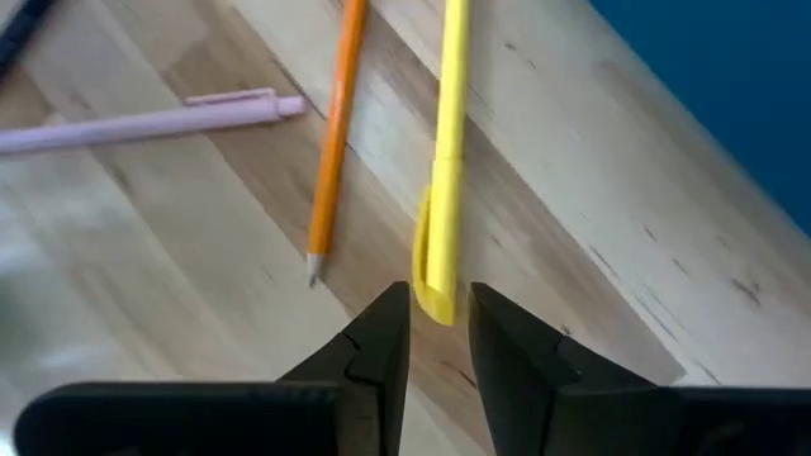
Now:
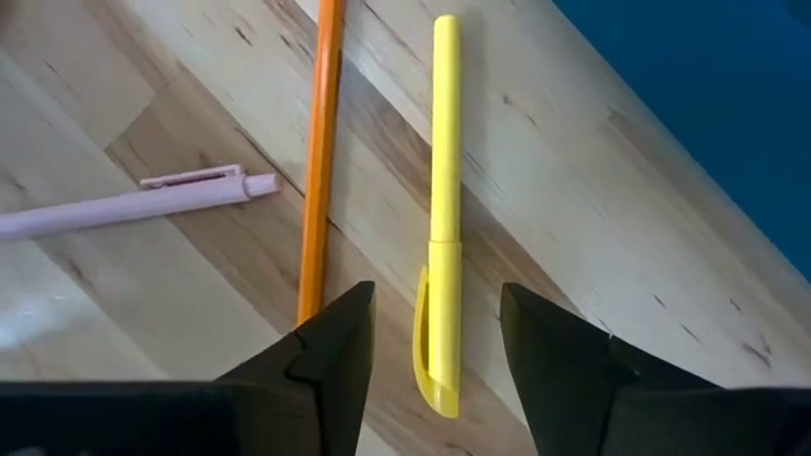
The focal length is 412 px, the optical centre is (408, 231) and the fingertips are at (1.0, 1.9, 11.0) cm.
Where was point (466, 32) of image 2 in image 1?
out of view
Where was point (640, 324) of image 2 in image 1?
[631, 254]
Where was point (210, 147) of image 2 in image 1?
[250, 76]
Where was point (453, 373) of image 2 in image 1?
[449, 283]
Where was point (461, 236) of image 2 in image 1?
[464, 157]
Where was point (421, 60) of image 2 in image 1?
[436, 10]
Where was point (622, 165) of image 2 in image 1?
[614, 107]
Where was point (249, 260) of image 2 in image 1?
[272, 175]
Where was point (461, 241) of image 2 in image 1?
[464, 161]
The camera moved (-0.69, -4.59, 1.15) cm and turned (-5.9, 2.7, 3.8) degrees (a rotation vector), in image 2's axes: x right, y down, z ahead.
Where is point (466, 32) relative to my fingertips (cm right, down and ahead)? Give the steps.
Match in image 1: out of view, so can't triangulate
Depth by eye ≈ 13.9 cm
Right of the camera = (x − centre x) × depth ÷ focal length = (466 − 408) × 13.9 ÷ 412 = 2.0 cm
Down from the camera = (y − centre y) × depth ÷ focal length = (32 − 231) × 13.9 ÷ 412 = -6.7 cm
From the fingertips = (right, down, depth) − fingertips = (2.0, -6.7, 13.9) − (1.0, 1.9, 11.0) = (1.0, -8.6, 2.9) cm
Is that point where the fingertips would close? no
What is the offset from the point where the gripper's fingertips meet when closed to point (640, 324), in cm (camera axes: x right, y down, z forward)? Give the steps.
Match in image 1: (631, 254)
Lens distortion: small
Without the rotation = (631, 254) rotated by (5.9, -2.7, -3.8) degrees = (606, 198)
Shift in y = 198 − 324 = -126 px
Pixels from centre = 198 − 231 = -33 px
Depth = (focal length × move down − pixels from centre × move ahead) ÷ shift = (412 × (-4.59) − (-33) × 1.15) ÷ (-126) = (-1891.08 − (-37.95)) ÷ (-126) = -1853.13 ÷ (-126) = 14.7 cm
Right of the camera = (x − centre x) × depth ÷ focal length = (640 − 408) × 14.7 ÷ 412 = 8.3 cm
Down from the camera = (y − centre y) × depth ÷ focal length = (324 − 231) × 14.7 ÷ 412 = 3.3 cm
From the fingertips = (right, down, depth) − fingertips = (8.3, 3.3, 14.7) − (1.0, 1.9, 11.0) = (7.3, 1.4, 3.7) cm
Is that point where the fingertips would close? no
